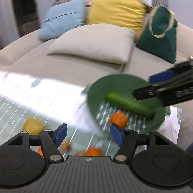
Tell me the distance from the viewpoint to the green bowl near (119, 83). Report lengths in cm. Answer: I'd estimate 31.9 centimeters.
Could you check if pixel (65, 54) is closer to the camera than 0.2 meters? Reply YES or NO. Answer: NO
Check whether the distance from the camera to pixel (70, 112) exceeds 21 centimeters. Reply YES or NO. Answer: YES
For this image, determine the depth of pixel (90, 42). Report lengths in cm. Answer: Close to 46.7 centimeters.
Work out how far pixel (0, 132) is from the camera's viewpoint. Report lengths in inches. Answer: About 9.7 inches.
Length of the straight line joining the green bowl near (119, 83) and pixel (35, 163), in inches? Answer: 11.8 inches
